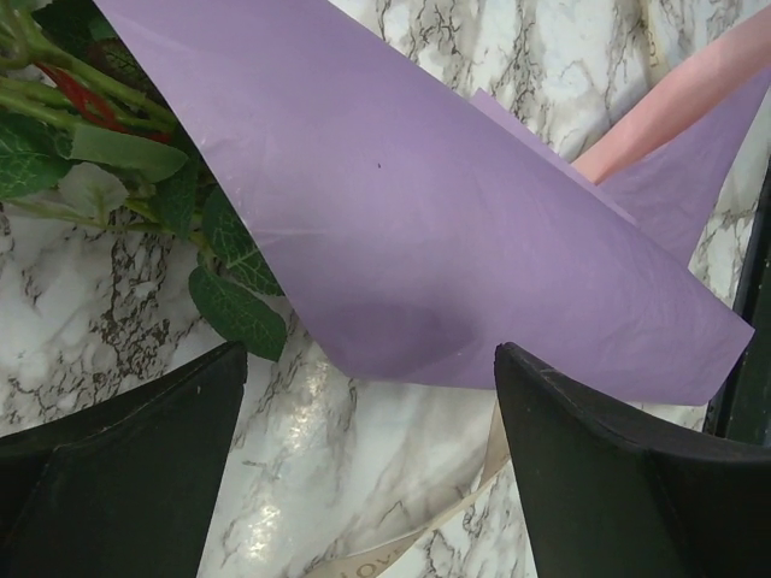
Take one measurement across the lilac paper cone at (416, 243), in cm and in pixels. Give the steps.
Real span ≈ 10.3 cm
Endpoints: (404, 380), (432, 77)
Span in the image = sqrt((432 - 404)^2 + (380 - 77)^2) = 304 px
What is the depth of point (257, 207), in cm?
10.5
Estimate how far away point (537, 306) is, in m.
0.172
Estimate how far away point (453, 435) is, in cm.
25.6
